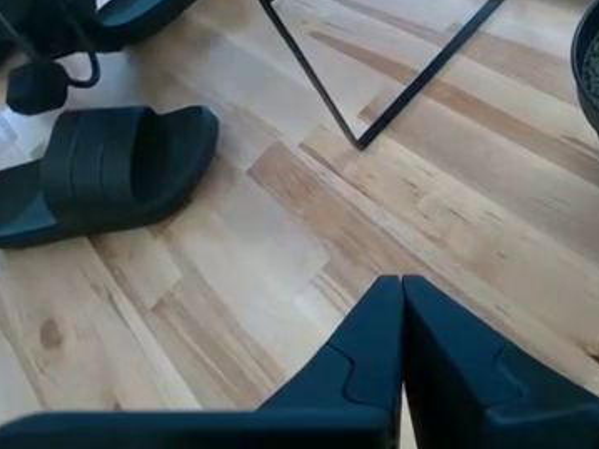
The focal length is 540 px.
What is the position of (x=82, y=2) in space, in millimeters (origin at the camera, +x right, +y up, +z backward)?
(-199, 206, -516)

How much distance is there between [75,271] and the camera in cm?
47.2

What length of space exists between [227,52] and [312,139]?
0.164 metres

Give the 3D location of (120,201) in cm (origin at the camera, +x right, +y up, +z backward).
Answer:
(-13.8, 1.9, -43.8)

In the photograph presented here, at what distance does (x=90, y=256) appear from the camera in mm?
473

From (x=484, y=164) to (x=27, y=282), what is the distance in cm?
39.3

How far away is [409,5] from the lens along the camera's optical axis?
1.481 feet

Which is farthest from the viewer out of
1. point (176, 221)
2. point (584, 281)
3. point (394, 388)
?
point (176, 221)

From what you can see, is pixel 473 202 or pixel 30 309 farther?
pixel 30 309

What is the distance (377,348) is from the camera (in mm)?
73

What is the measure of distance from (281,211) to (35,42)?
274mm

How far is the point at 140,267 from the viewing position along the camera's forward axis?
0.442 m

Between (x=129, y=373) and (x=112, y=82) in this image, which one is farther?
(x=112, y=82)

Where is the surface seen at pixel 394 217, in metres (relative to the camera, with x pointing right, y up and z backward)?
(0.065, 0.005, -0.364)

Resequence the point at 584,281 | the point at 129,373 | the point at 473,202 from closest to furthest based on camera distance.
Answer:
the point at 584,281 → the point at 473,202 → the point at 129,373

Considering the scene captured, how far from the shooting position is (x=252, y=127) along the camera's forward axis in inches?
18.26

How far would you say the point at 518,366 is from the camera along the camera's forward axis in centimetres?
6.7

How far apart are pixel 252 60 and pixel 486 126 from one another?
23.9 centimetres

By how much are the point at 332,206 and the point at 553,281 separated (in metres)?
0.158

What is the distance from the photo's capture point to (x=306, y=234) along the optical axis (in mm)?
388

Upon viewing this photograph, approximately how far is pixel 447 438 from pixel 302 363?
0.919 ft

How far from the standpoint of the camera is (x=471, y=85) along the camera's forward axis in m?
0.385
